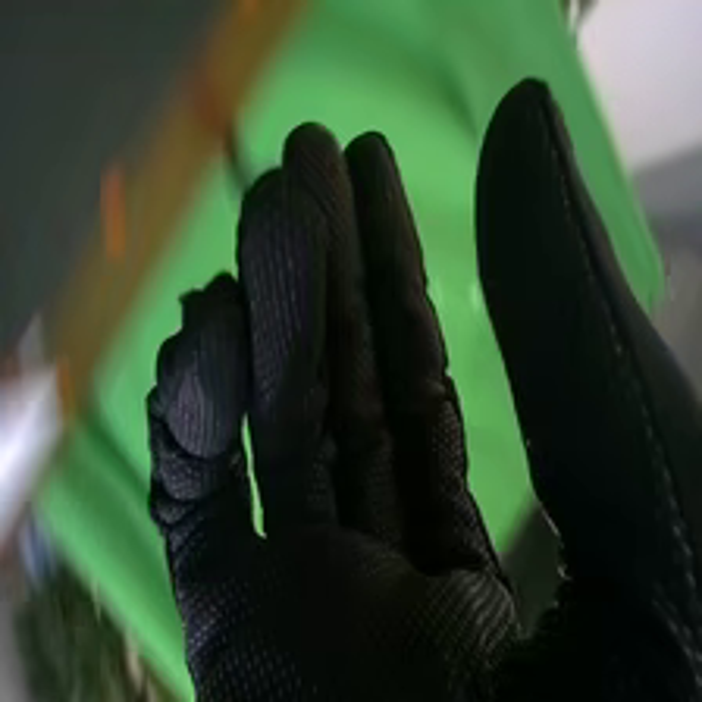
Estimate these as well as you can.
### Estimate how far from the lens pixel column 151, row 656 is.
Estimated at 129.7 centimeters.

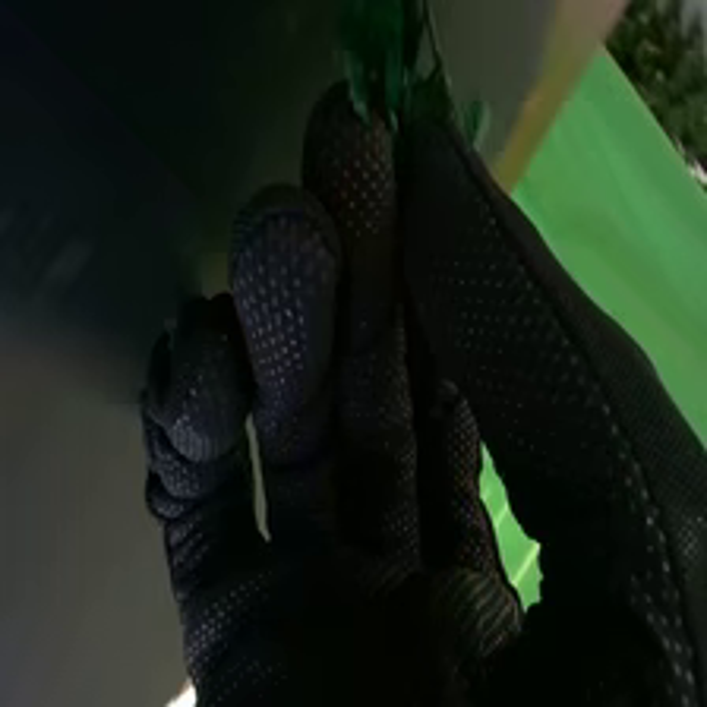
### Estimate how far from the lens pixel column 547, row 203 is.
Estimated at 113.6 centimeters.

